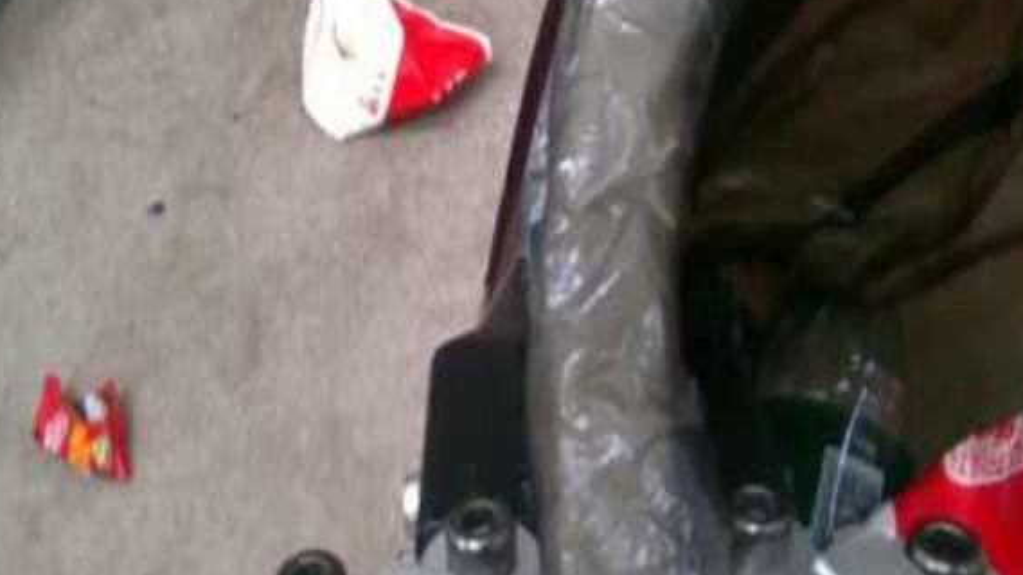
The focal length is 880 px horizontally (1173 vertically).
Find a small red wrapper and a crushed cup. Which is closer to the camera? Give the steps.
Small red wrapper: pixel (85, 430), depth ≈ 59.9 cm
Crushed cup: pixel (376, 72), depth ≈ 69.0 cm
Compare the depths: 59.9 < 69.0
Closer: small red wrapper
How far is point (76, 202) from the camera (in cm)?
70.5
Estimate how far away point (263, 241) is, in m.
0.676
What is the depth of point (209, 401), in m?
0.616
